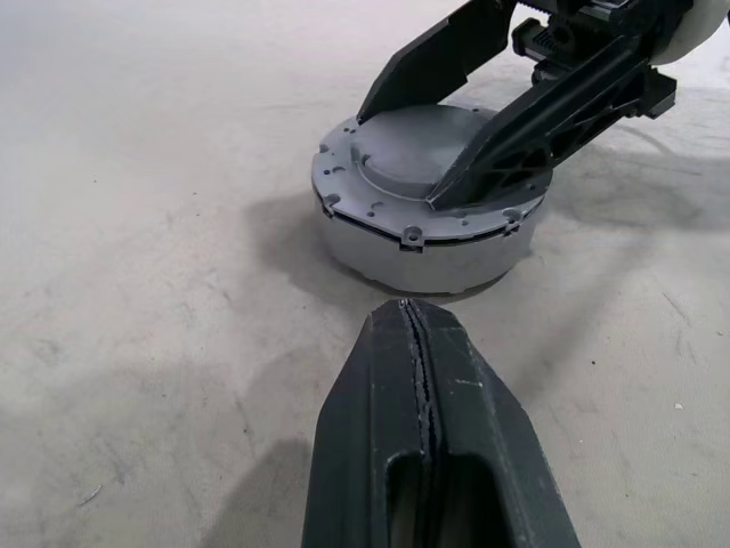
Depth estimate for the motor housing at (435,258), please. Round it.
0.15m or so.
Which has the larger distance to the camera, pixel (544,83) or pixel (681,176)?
pixel (681,176)
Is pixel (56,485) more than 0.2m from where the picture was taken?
no
